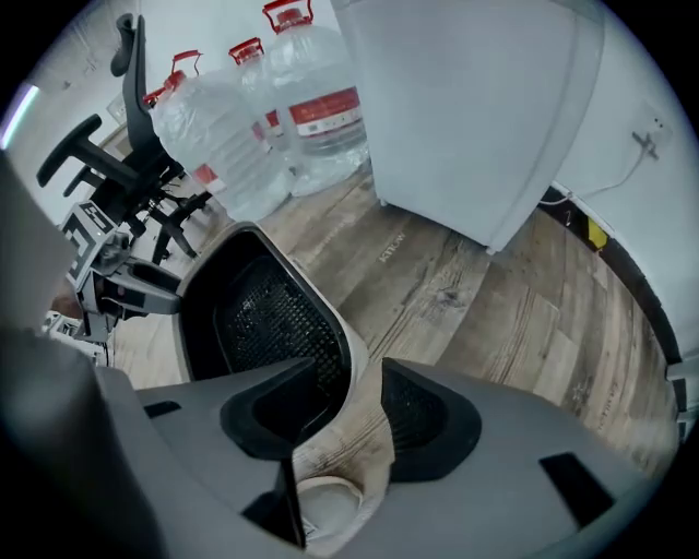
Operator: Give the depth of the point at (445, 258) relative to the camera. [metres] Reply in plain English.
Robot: Maybe 0.302m.
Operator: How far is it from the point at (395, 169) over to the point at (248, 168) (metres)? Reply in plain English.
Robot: My estimate is 0.395m.
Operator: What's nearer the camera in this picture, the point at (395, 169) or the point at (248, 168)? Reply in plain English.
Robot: The point at (395, 169), by the look of it.
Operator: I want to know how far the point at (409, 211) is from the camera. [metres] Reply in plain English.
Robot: Approximately 0.368m.
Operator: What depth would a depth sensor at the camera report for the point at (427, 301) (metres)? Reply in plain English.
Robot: Looks like 0.281m.
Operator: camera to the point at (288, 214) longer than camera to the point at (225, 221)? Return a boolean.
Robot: false
